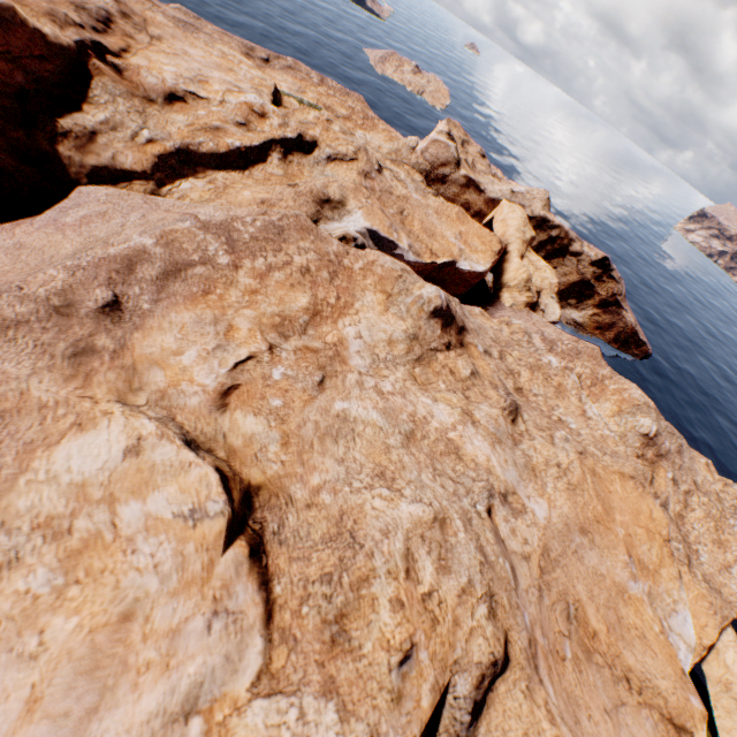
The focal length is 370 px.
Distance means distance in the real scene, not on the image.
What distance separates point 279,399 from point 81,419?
779 centimetres

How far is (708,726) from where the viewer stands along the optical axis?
93.1 feet

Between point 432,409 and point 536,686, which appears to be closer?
point 536,686

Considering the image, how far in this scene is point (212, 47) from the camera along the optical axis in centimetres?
3950

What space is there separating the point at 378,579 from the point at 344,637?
1.99 meters

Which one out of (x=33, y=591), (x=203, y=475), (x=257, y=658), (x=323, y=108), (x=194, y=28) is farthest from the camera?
(x=323, y=108)

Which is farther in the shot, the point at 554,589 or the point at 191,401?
the point at 554,589

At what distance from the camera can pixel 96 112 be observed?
83.1 ft

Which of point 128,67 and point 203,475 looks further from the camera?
point 128,67

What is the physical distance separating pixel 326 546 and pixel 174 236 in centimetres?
1703

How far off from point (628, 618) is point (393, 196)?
39.9 metres

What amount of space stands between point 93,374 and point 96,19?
32930mm

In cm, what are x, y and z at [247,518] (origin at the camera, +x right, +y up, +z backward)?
(-471, -582, -1427)

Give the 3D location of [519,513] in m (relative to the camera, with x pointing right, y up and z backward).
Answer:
(7.92, -7.56, -19.27)

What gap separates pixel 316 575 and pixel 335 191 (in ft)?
89.7

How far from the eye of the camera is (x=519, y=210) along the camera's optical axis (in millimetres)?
52906

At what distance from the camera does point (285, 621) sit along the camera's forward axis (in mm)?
12398

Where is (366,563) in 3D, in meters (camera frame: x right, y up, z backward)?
(-0.06, -6.94, -13.11)

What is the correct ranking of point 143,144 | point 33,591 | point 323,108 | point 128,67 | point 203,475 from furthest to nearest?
point 323,108
point 128,67
point 143,144
point 203,475
point 33,591

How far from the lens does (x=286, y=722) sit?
10367 mm

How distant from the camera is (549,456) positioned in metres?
22.6

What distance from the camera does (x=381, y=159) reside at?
156 ft

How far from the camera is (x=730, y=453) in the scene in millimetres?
58844
